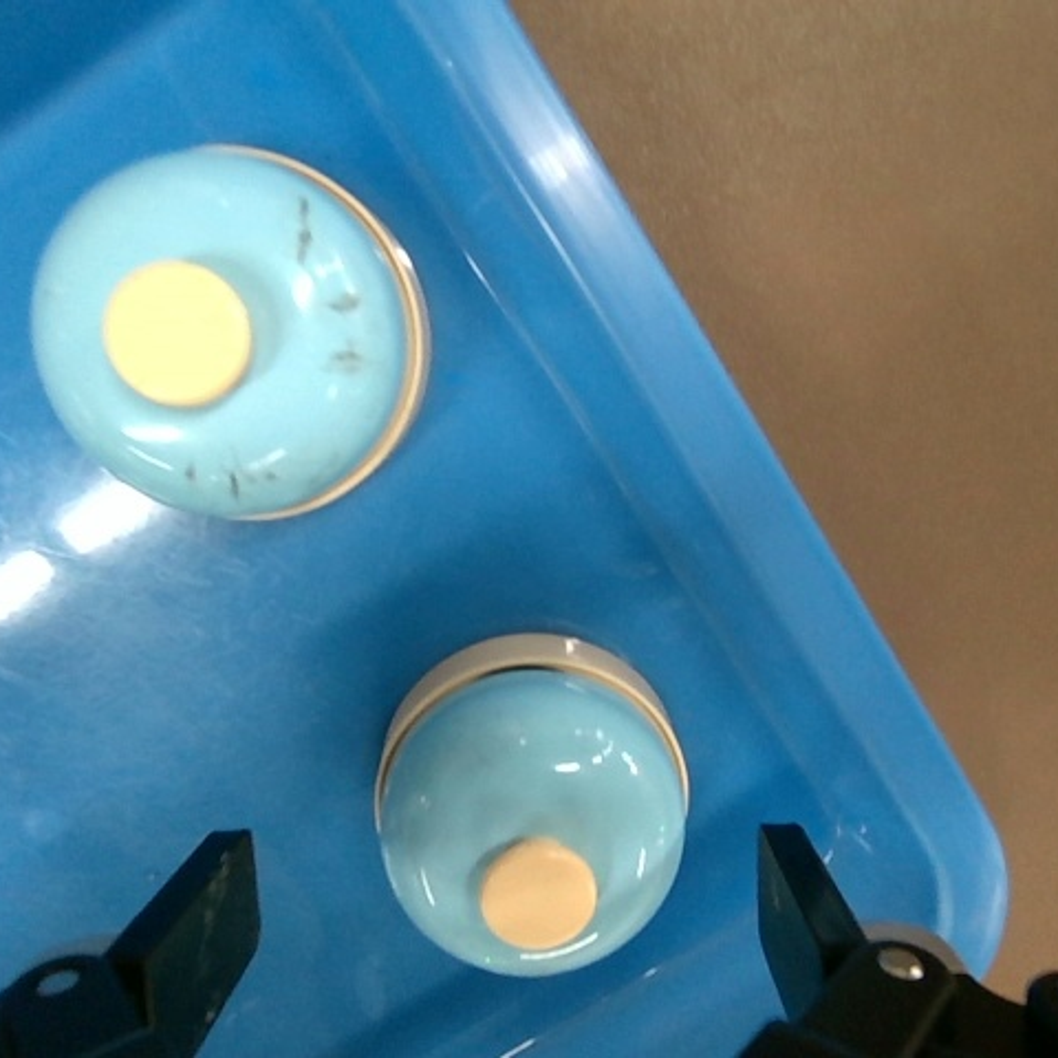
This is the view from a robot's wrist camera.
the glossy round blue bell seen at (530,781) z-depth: 14.8 cm.
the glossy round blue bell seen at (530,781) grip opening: 5.9 cm.
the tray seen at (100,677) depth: 17.6 cm.
